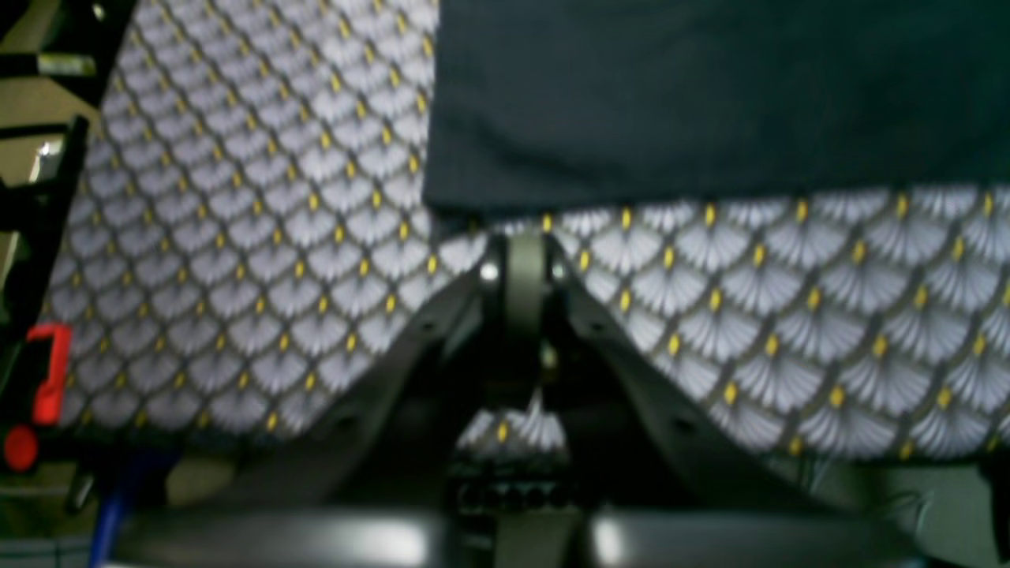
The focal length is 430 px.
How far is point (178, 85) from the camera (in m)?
0.293
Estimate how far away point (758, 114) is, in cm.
20.8
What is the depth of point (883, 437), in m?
0.168
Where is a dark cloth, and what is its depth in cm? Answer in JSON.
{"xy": [619, 101], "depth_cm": 22.4}
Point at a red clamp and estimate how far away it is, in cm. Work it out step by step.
Location: (54, 332)
Edges: (49, 324), (49, 425)
Apparent size = 425 - 324 = 101 px
Actual size ≈ 5.8 cm
Depth = focal length · actual size / apparent size = 430 · 5.8 / 101 = 24.7 cm
